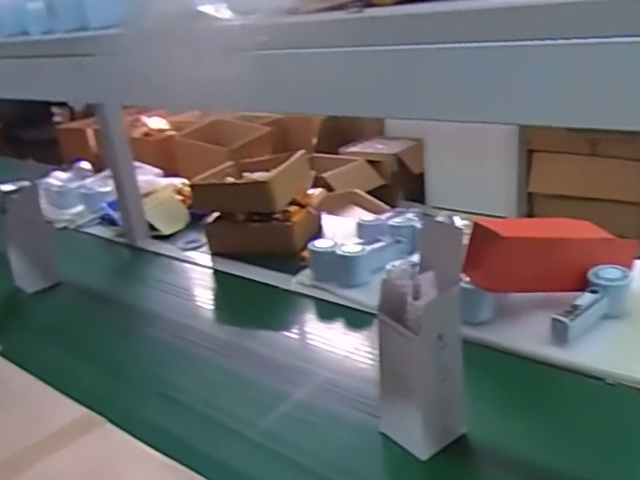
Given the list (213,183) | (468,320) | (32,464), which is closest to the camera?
(32,464)

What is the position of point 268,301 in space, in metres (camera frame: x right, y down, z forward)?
(-0.105, 0.127, 1.237)

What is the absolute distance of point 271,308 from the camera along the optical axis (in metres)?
1.230

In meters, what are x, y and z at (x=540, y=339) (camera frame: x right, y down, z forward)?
(0.299, 0.135, 0.814)

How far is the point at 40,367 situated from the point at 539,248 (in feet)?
2.415

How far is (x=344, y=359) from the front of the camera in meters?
0.867

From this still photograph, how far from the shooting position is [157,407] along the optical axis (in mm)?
791

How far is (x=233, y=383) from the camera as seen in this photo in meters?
0.834

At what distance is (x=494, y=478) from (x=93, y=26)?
0.618 m

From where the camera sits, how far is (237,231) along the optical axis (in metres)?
1.204

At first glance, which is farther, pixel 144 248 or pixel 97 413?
pixel 144 248

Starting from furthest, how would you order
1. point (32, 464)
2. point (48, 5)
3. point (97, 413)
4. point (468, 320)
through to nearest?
1. point (468, 320)
2. point (97, 413)
3. point (32, 464)
4. point (48, 5)

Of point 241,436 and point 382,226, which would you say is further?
point 382,226

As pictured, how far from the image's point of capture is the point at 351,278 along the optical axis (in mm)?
1025

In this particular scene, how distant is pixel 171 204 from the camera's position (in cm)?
142.4

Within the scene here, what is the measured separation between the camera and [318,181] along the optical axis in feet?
9.761

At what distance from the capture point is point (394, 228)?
116.1 centimetres

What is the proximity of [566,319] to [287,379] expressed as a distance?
1.267 feet

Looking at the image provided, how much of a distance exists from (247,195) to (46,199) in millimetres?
676

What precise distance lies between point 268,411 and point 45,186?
3.837 feet

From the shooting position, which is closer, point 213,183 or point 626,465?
point 626,465

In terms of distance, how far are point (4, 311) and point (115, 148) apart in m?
0.405

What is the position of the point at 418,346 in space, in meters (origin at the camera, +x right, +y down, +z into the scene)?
(0.101, 0.109, 0.613)
